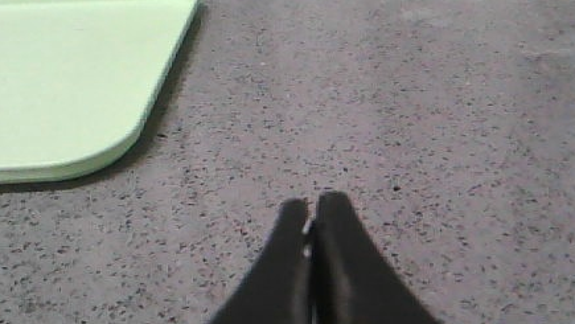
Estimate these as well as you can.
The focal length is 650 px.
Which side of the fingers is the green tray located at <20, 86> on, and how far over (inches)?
Left: 7.0 inches

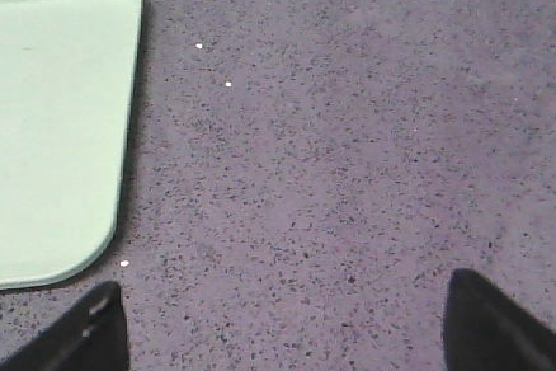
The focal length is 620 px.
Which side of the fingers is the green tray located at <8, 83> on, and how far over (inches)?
Left: 7.5 inches

